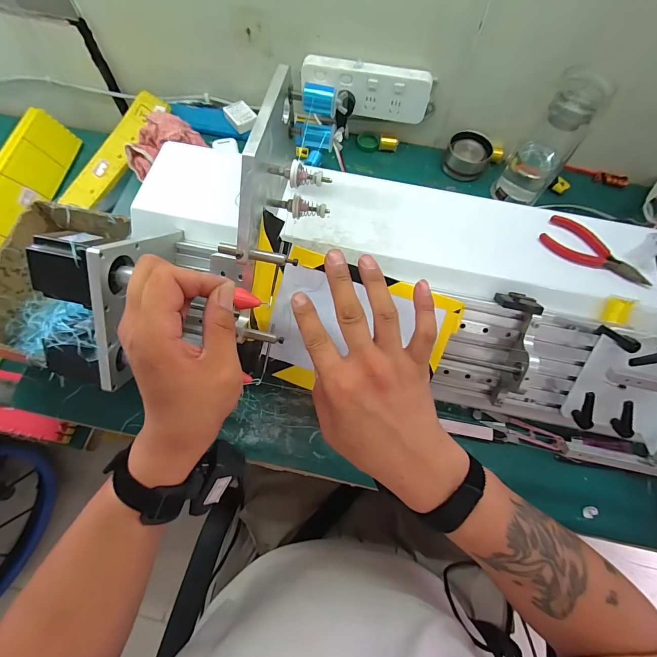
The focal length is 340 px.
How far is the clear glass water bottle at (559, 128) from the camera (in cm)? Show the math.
Opposite edges: (597, 72), (511, 202)
Actual span across the line of sight ≈ 23.2 cm
Span in pixels = √((597 − 511)² + (202 − 72)²) = 156 px
Depth = focal length × actual span / span in pixels = 340 × 23.2 / 156 = 50.6 cm
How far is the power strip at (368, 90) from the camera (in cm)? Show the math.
Opposite edges: (300, 80), (430, 100)
Actual span across the line of sight ≈ 21.2 cm
Span in pixels = √((430 − 300)² + (100 − 80)²) = 132 px
Depth = focal length × actual span / span in pixels = 340 × 21.2 / 132 = 54.6 cm
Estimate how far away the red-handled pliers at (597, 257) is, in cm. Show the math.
Opposite edges: (549, 223), (651, 285)
Actual span across the line of sight ≈ 13.7 cm
Span in pixels = √((651 − 549)² + (285 − 223)²) = 119 px
Depth = focal length × actual span / span in pixels = 340 × 13.7 / 119 = 39.1 cm
